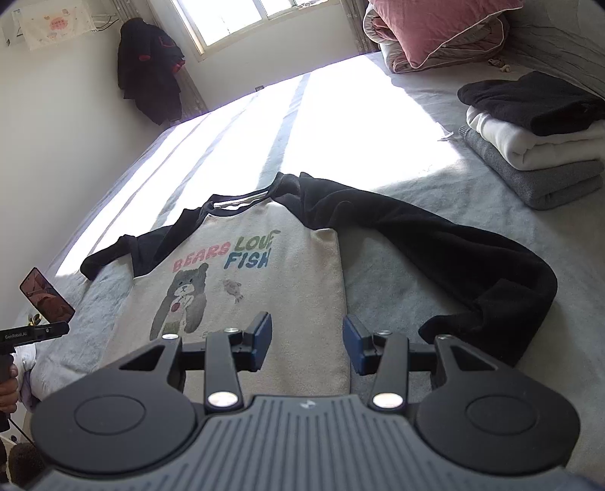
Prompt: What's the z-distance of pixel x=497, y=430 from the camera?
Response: Approximately 3.9 centimetres.

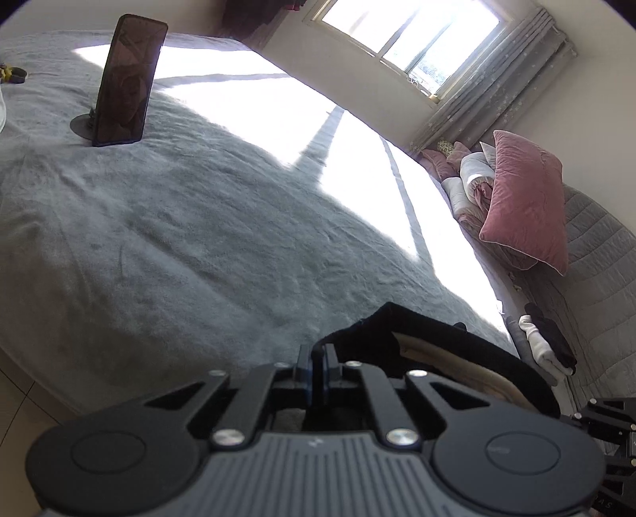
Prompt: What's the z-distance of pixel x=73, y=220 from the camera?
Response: Approximately 17.0 centimetres.

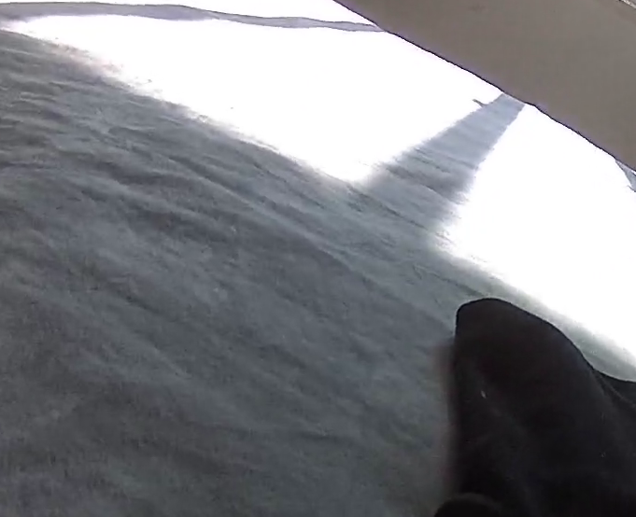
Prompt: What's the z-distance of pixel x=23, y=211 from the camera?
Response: Approximately 23.6 centimetres.

